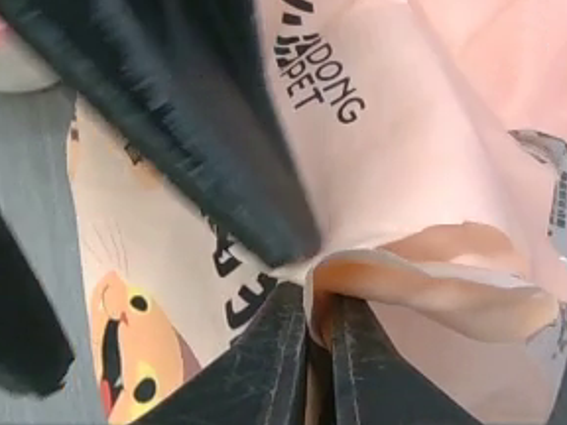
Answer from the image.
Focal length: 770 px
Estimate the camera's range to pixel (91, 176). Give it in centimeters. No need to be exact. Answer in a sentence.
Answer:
Pixel (91, 176) sits 23 centimeters from the camera.
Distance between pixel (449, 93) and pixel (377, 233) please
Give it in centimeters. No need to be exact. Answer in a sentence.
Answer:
The vector from pixel (449, 93) to pixel (377, 233) has a length of 3 centimeters.
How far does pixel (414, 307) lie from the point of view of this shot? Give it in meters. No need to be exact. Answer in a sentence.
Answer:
The camera is separated from pixel (414, 307) by 0.13 meters.
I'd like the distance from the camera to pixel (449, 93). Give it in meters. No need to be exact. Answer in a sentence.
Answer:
Pixel (449, 93) is at a depth of 0.15 meters.
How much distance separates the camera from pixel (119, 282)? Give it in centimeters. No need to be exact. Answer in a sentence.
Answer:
The z-distance from the camera to pixel (119, 282) is 22 centimeters.
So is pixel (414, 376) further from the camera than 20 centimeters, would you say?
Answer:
nope
